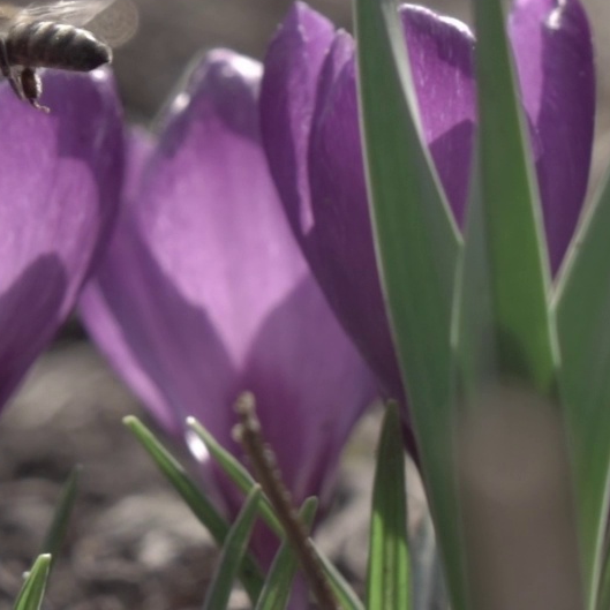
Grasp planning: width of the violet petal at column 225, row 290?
1.9 centimetres

